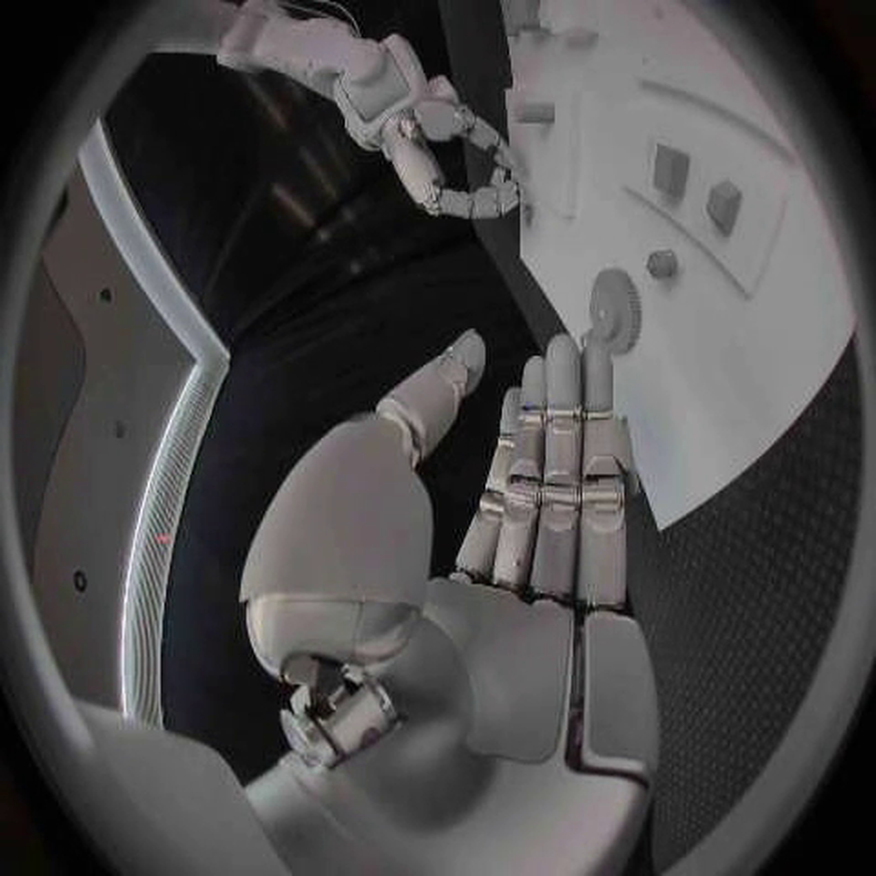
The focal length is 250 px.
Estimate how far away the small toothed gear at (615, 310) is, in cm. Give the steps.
True size ~ 5.9 cm
Endpoints: (615, 269), (615, 353)
Apparent size = 353 - 269 = 84 px
Depth = focal length * true size / apparent size = 250 * 5.9 / 84 = 17.6 cm
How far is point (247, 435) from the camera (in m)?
1.015
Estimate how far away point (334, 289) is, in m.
1.313
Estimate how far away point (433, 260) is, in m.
1.235
